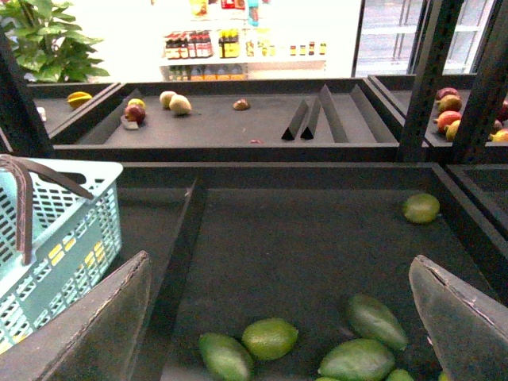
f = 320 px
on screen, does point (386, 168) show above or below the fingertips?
Above

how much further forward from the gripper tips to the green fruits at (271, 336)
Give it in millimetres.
Approximately 221 mm

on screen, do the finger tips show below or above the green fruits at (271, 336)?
Above

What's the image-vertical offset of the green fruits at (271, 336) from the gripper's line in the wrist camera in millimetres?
Down by 346 mm

